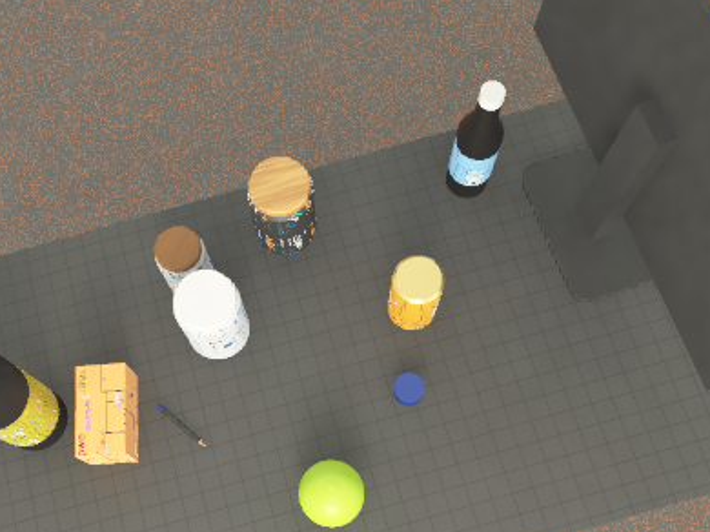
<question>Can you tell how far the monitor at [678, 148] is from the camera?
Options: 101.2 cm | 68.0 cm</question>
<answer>101.2 cm</answer>
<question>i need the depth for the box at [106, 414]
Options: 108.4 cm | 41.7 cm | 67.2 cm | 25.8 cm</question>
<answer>108.4 cm</answer>
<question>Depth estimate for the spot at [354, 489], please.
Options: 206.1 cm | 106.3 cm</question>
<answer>106.3 cm</answer>
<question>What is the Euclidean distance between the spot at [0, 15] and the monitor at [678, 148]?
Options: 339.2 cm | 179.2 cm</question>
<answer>179.2 cm</answer>
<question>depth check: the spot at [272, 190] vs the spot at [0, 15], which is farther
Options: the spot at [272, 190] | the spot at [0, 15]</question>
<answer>the spot at [0, 15]</answer>
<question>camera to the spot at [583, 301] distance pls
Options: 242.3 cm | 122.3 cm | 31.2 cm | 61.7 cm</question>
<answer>122.3 cm</answer>
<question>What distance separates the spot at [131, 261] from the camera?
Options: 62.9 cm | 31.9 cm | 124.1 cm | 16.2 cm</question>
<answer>124.1 cm</answer>
